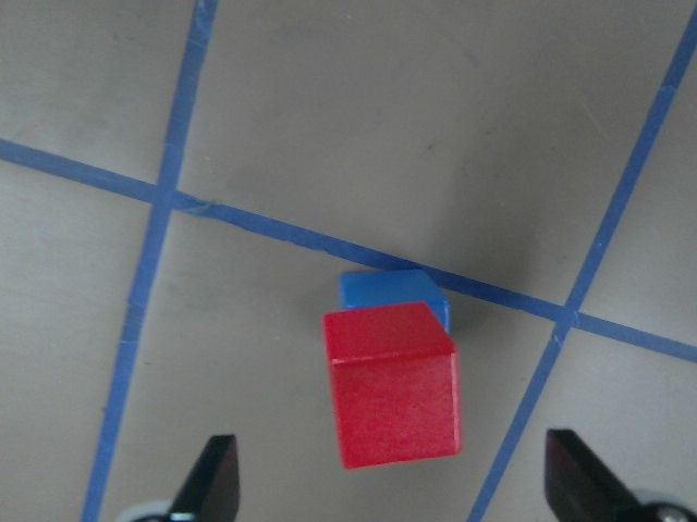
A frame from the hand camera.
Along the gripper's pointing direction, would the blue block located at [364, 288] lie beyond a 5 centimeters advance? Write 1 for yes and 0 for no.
1
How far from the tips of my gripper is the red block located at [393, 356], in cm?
roughly 3.7 centimeters
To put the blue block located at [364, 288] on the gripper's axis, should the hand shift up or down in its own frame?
up
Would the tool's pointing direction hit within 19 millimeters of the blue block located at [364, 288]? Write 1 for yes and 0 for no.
0
